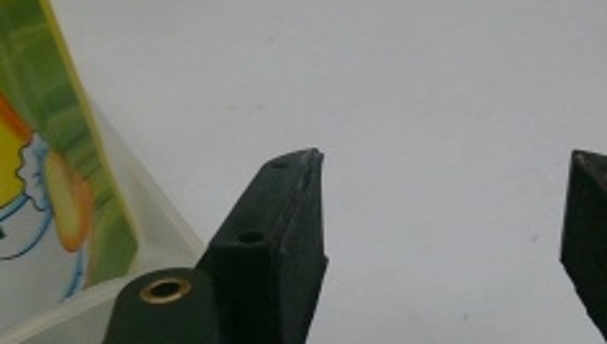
Query: Estimate depth: the spot at pixel (580, 44).
Result: Around 0.352 metres
Query: Which of the spot at pixel (16, 39) and the spot at pixel (274, 324) is at the front, depth-wise?
Result: The spot at pixel (274, 324)
Query: How far away does the spot at pixel (314, 337) sit from the point where this was shot?
Result: Around 0.197 metres
Query: What distance is the spot at pixel (577, 19) from the camera at?
Result: Around 0.379 metres
Query: Depth to the spot at pixel (167, 299), please.
Result: Around 0.070 metres
Query: Find the distance between the spot at pixel (496, 268) and the camera.
Result: Around 0.217 metres
Query: Find the real distance, not the image one, between the spot at pixel (496, 268) and the spot at pixel (16, 39).
Result: Around 0.179 metres
